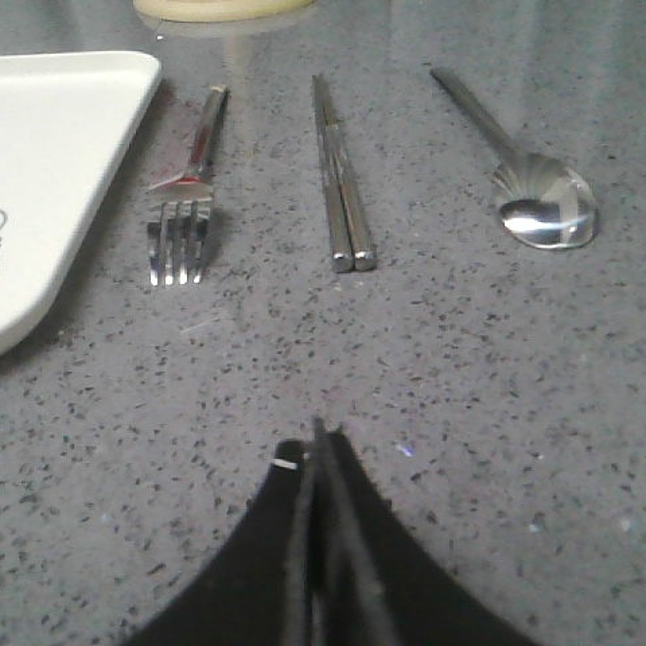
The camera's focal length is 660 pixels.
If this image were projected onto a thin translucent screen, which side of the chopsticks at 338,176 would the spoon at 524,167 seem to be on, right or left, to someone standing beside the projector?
right

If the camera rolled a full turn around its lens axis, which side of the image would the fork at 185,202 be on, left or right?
left

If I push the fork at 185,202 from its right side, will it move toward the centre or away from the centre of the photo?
away from the centre

